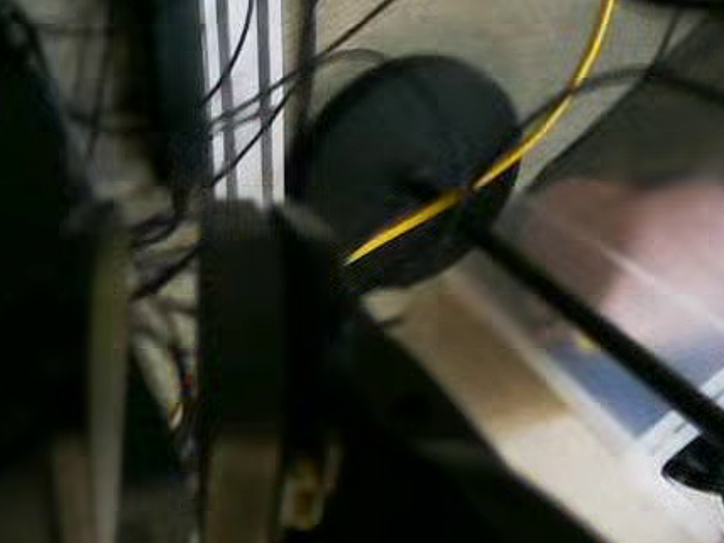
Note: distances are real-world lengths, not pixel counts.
Operator: Straight-line distance, pixel (290,523) to pixel (244,510)? A rough figure will do. Reply in plain English.
Robot: My estimate is 5 mm.
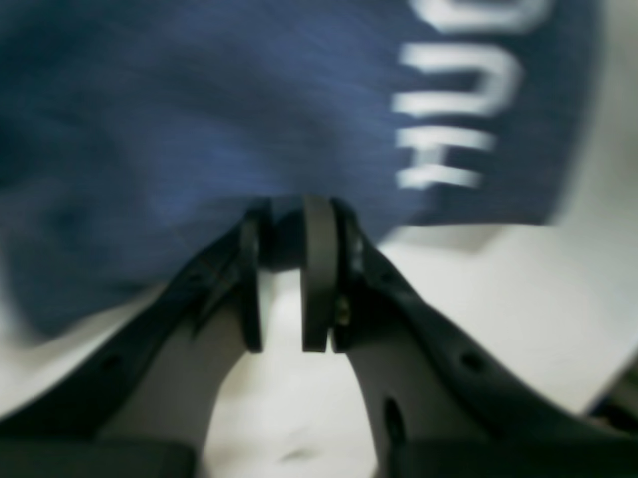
Operator: Straight-line distance, pixel (422,123) to pixel (65,245)? A rough figure will do. Reply in plain English.
Robot: My estimate is 139 mm.
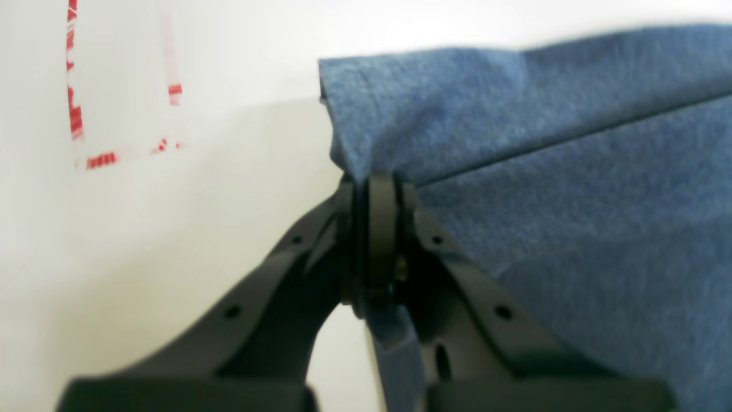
Operator: Straight-line distance, pixel (297,93) to pixel (136,304)? A rough figure will do. Reply in plain English.
Robot: My estimate is 170 mm.
